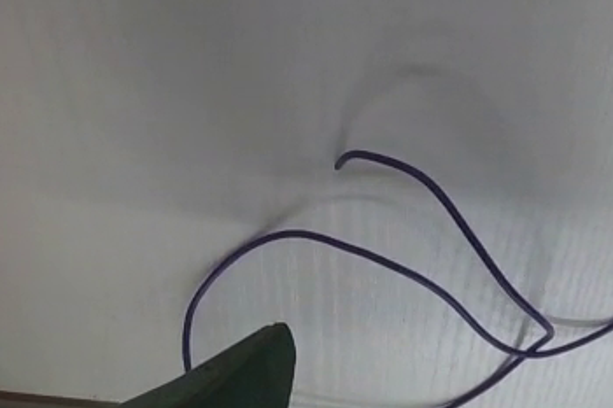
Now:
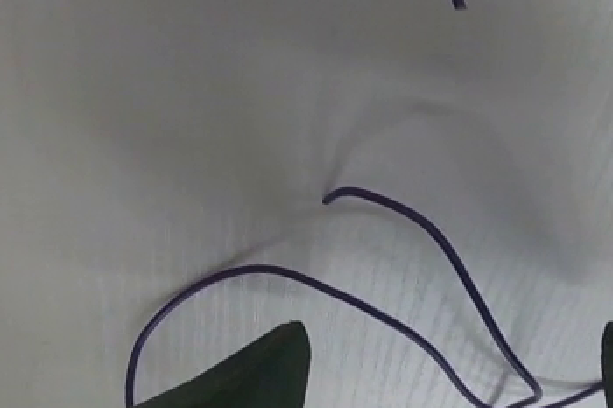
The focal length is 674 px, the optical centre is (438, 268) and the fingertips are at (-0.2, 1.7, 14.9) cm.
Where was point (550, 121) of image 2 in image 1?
[533, 71]
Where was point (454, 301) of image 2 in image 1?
[468, 251]
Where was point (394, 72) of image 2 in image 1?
[383, 40]
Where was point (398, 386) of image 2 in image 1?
[427, 335]
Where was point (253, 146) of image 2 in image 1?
[267, 121]
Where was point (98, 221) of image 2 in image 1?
[143, 202]
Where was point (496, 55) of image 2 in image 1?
[473, 13]
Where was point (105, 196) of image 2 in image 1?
[146, 179]
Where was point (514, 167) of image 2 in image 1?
[503, 119]
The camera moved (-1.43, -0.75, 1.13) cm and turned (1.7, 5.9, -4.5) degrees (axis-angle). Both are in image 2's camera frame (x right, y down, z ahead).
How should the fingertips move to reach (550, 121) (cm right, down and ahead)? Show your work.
Same point in image 1: (533, 71)
Lens distortion: small
With the camera's turn undone = (533, 71) rotated by (-1.7, -5.9, 4.5) degrees = (477, 100)
Disparity in x = 477 - 550 = -73 px
Pixels from centre = 477 - 438 = 39 px
Depth = (focal length × move right - pixels from centre × move ahead) / disparity = (674 × (-1.43) - 39 × 1.13) / (-73) = (-963.82 - 44.07) / (-73) = -1007.89 / (-73) = 13.8 cm
Right of the camera = (x - centre x) × depth / focal length = (550 - 438) × 13.8 / 674 = 2.3 cm
Down from the camera = (y - centre y) × depth / focal length = (121 - 268) × 13.8 / 674 = -3.0 cm
Offset = (right, down, depth) - fingertips = (2.3, -3.0, 13.8) - (-0.2, 1.7, 14.9) = (2.5, -4.7, -1.1) cm
Is that point where the fingertips would close? no
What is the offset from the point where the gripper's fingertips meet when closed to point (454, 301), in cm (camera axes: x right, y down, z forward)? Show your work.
Same point in image 1: (468, 251)
Lens distortion: small
With the camera's turn undone = (468, 251) rotated by (-1.7, -5.9, 4.5) degrees = (399, 271)
Disparity in x = 399 - 454 = -55 px
Pixels from centre = 399 - 438 = -39 px
Depth = (focal length × move right - pixels from centre × move ahead) / disparity = (674 × (-1.43) - (-39) × 1.13) / (-55) = (-963.82 - (-44.07)) / (-55) = -919.75 / (-55) = 16.7 cm
Right of the camera = (x - centre x) × depth / focal length = (454 - 438) × 16.7 / 674 = 0.4 cm
Down from the camera = (y - centre y) × depth / focal length = (301 - 268) × 16.7 / 674 = 0.8 cm
Offset = (right, down, depth) - fingertips = (0.4, 0.8, 16.7) - (-0.2, 1.7, 14.9) = (0.6, -0.9, 1.8) cm
Is that point where the fingertips would close? no
